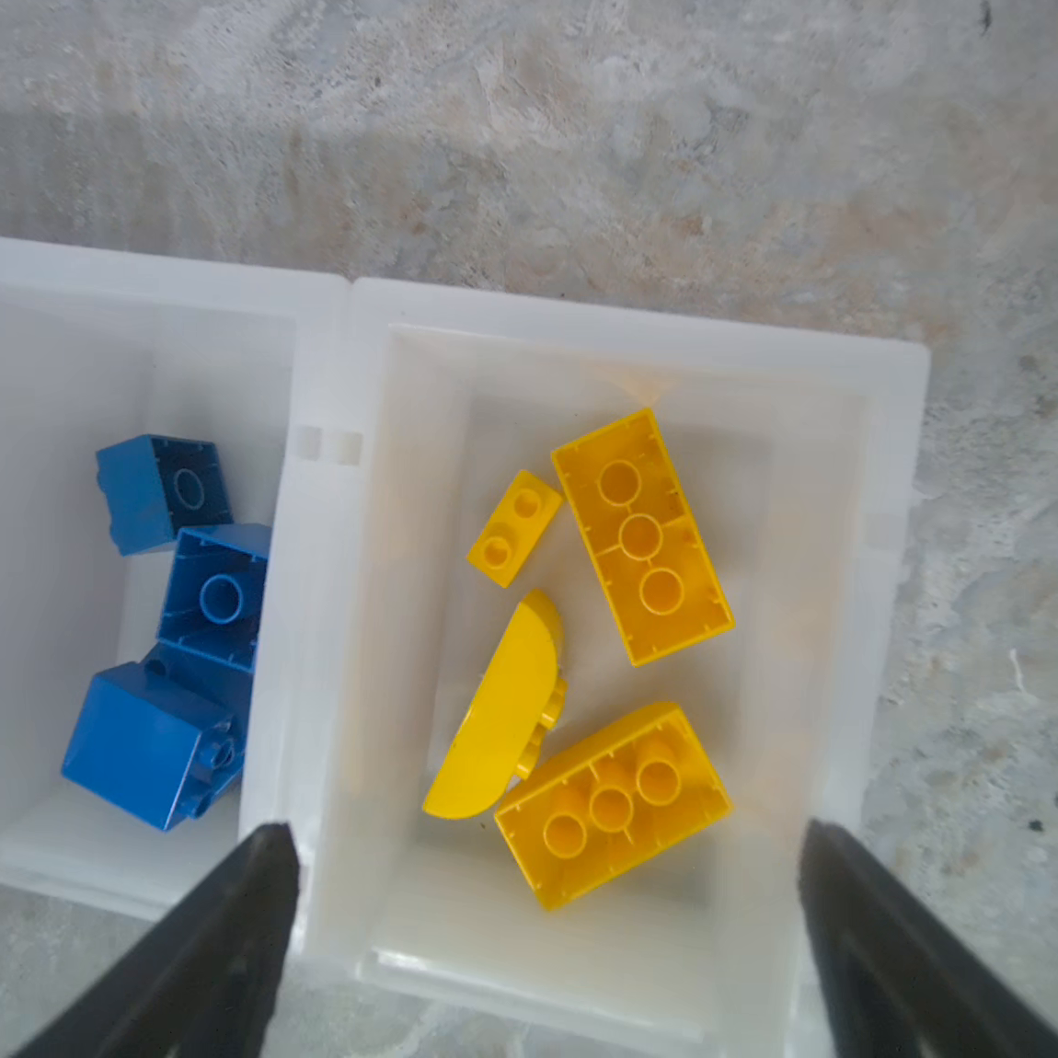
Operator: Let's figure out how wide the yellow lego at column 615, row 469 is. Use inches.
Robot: Around 1.3 in across.
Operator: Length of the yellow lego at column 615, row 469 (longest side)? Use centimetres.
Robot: 6.5 cm end to end.
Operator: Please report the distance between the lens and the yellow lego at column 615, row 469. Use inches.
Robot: Close to 7.3 in.
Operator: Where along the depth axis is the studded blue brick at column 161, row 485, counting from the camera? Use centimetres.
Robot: About 19.1 cm from the camera.
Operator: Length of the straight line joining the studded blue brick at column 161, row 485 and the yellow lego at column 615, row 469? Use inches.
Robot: Somewhere around 5.5 in.
